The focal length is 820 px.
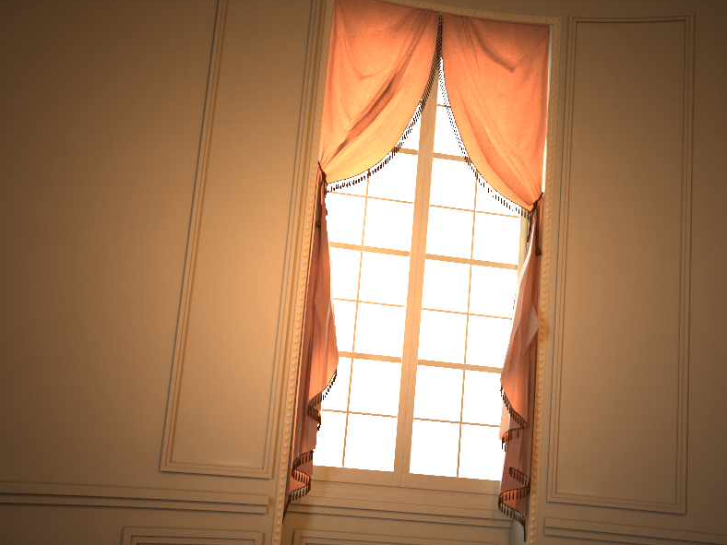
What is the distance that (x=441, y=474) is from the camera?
454 centimetres

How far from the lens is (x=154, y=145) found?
4.11 m

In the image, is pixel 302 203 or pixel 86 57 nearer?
pixel 86 57

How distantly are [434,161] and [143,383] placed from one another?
2.15 m

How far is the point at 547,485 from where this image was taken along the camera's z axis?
432 cm

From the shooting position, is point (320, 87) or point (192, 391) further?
point (320, 87)

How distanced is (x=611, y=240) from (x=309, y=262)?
1.69m

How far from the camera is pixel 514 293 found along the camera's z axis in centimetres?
482

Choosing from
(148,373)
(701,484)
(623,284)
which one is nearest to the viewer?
(148,373)

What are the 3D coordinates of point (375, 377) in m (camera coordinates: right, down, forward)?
(0.07, 0.59, 4.59)

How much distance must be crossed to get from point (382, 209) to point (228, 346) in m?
1.27

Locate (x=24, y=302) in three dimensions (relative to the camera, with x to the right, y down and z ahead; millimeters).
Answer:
(-1500, 135, 3615)

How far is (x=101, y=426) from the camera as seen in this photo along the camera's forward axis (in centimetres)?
376

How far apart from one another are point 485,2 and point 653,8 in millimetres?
972

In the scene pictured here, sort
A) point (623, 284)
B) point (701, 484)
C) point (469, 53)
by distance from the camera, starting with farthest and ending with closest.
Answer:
point (469, 53) > point (623, 284) > point (701, 484)

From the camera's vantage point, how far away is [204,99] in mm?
4295

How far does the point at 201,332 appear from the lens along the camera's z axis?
409cm

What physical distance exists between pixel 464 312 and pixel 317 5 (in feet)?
6.30

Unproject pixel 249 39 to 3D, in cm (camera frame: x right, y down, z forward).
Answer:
(-61, -126, 448)

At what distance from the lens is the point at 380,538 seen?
4384mm

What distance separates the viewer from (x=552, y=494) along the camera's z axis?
169 inches

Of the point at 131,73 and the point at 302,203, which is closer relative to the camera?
the point at 131,73

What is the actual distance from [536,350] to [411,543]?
1261 millimetres
